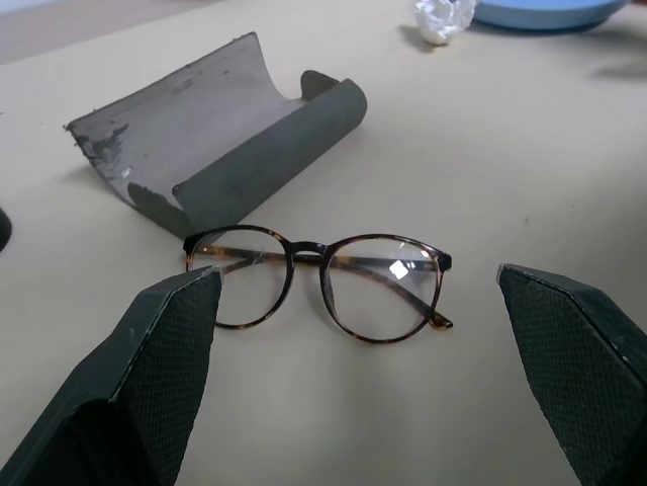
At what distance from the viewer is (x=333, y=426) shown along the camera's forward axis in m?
0.141

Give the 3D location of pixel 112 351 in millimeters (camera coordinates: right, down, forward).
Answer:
(-34, 17, 62)

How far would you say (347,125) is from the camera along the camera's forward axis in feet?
0.899

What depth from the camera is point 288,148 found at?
242 mm

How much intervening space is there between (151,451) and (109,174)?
0.770 ft

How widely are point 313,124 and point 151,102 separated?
11.2 centimetres

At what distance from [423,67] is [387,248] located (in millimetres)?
210

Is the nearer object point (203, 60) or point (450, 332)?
point (450, 332)

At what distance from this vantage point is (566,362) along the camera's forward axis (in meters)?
0.073

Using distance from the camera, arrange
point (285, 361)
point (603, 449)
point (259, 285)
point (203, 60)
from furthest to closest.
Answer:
point (203, 60), point (259, 285), point (285, 361), point (603, 449)

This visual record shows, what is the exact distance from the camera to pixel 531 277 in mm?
87

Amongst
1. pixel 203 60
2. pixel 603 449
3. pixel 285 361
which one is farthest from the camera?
pixel 203 60

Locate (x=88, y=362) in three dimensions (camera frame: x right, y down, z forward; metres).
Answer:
(-0.037, 0.018, 0.060)

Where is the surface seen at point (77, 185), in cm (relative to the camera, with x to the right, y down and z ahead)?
(-16.6, -4.0, 26.0)

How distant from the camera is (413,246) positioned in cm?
19.8

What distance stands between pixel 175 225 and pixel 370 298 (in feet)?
0.370

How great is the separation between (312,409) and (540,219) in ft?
0.495

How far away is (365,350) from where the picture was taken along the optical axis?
6.45 inches

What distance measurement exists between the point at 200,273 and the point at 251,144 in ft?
0.467

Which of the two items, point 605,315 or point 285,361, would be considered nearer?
point 605,315

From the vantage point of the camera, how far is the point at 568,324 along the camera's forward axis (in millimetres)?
72

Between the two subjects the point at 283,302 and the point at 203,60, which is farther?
the point at 203,60

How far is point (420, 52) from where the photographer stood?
13.89 inches
